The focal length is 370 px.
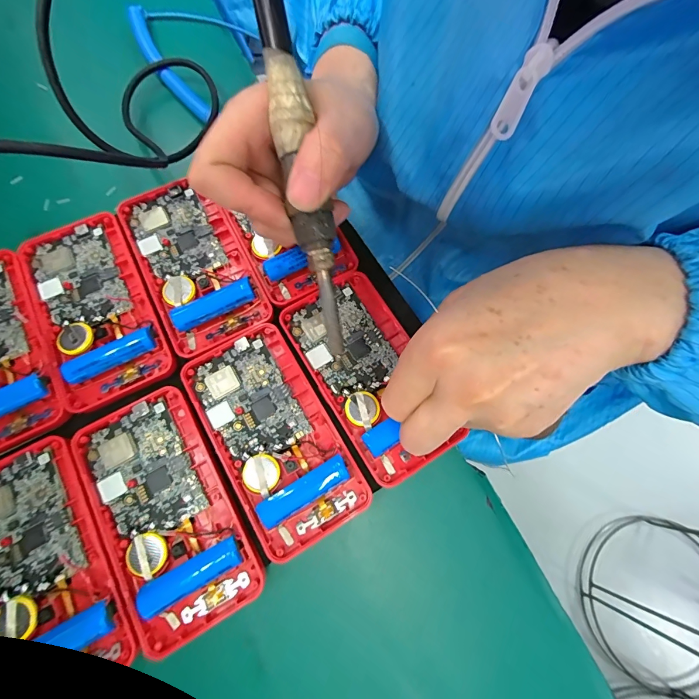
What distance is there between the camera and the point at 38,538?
188mm

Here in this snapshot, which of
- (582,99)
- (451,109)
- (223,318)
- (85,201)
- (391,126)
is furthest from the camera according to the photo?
(85,201)

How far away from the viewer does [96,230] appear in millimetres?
243

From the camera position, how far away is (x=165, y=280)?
0.761ft

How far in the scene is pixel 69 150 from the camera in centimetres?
16.5

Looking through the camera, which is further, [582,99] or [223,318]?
[223,318]

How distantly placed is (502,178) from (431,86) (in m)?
0.063

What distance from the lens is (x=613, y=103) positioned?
133 millimetres

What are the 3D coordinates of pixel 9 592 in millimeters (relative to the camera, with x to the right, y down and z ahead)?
(-168, 120, 181)

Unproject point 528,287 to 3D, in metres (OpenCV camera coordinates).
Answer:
(0.072, -0.025, 0.148)

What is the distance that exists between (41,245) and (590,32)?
300 millimetres

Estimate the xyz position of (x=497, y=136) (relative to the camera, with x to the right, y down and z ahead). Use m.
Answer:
(0.065, -0.093, 0.160)

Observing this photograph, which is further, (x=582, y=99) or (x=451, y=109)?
(x=451, y=109)

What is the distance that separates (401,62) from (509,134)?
0.073 m

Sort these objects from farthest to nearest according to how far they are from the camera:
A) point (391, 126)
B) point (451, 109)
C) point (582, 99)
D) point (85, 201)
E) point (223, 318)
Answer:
point (85, 201)
point (223, 318)
point (391, 126)
point (451, 109)
point (582, 99)

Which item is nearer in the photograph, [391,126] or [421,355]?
[421,355]

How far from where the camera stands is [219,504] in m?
0.199

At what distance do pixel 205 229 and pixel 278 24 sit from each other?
0.409 feet

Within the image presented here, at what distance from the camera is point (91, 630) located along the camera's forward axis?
172mm

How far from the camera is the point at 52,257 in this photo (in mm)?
234

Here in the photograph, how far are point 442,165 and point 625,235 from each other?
0.091m

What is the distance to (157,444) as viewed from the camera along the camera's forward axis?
0.204 m
